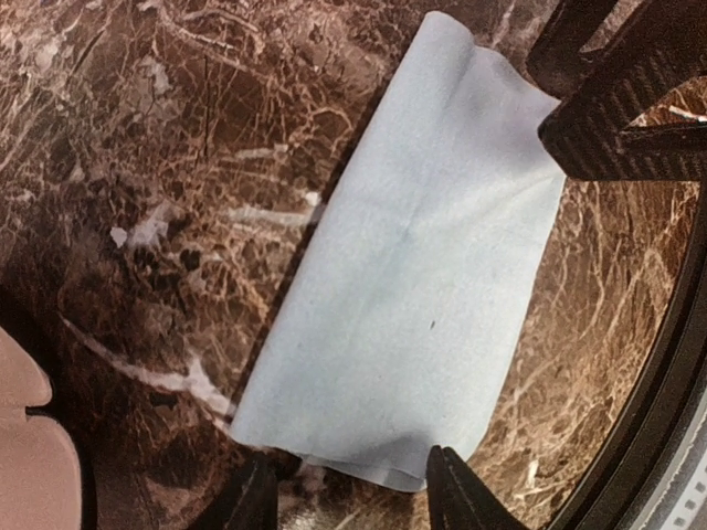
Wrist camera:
how much to move the arm left or right and up or down so it lines up with the light-blue cloth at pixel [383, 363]
Round it. Write numbers in words. Answer: zero inches right; one inch up
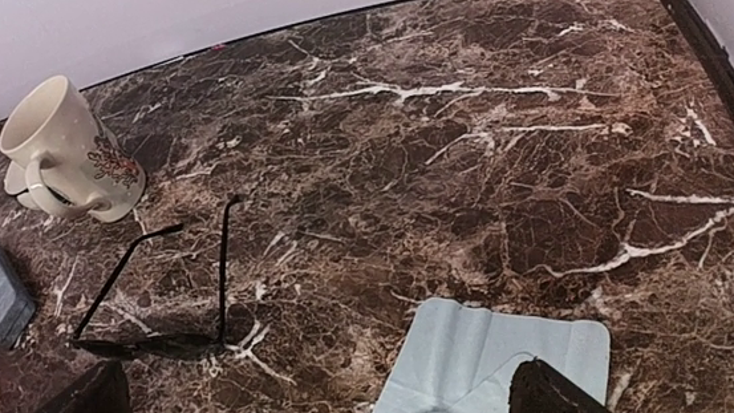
how much to move the arm left or right and up or down so it lines up with the cloth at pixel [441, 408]
Round it. Write numbers in words. Answer: three inches right; six inches down
